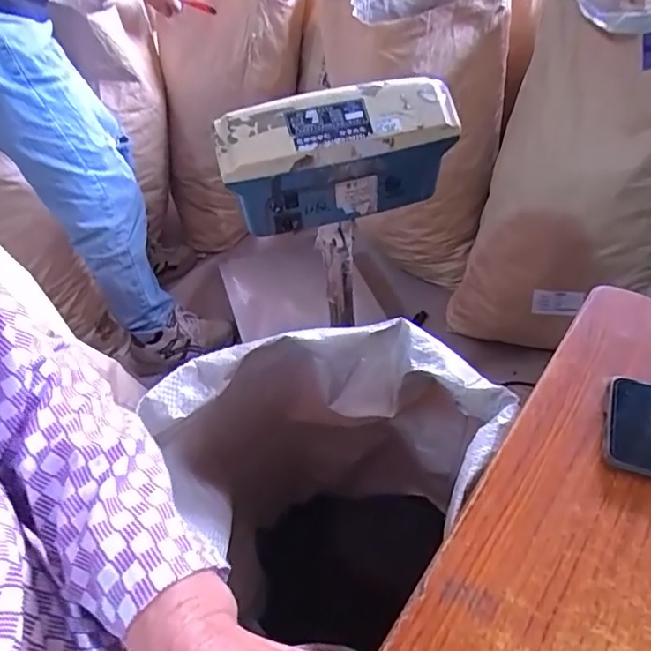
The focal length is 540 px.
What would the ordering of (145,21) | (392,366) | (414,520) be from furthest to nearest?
(145,21), (414,520), (392,366)

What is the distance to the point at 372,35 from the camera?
892 millimetres

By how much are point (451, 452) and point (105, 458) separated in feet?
1.500

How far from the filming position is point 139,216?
1.069 metres

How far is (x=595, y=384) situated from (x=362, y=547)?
22.91 inches

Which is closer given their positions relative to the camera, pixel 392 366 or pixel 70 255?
pixel 392 366

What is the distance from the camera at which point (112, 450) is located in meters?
0.309

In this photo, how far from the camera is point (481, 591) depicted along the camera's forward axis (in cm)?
32.1

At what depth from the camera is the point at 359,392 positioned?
564 mm

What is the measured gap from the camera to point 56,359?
0.335 m

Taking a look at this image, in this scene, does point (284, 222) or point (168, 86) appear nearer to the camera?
point (284, 222)

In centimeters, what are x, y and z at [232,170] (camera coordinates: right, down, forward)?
(-9.7, -16.1, 55.9)

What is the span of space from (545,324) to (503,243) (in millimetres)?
177

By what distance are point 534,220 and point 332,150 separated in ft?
1.828

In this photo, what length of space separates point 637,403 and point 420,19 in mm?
762

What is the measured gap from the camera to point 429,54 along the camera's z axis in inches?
34.87

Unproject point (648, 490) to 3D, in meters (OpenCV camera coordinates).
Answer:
(0.210, 0.107, 0.348)

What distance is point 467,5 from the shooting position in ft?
2.956

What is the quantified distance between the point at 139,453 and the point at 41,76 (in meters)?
0.779

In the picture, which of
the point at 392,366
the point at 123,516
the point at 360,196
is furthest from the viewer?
the point at 360,196

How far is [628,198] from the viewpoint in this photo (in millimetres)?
839

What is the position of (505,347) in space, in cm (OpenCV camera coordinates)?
(38.7, 4.6, 115.1)

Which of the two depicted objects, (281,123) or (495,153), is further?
(495,153)
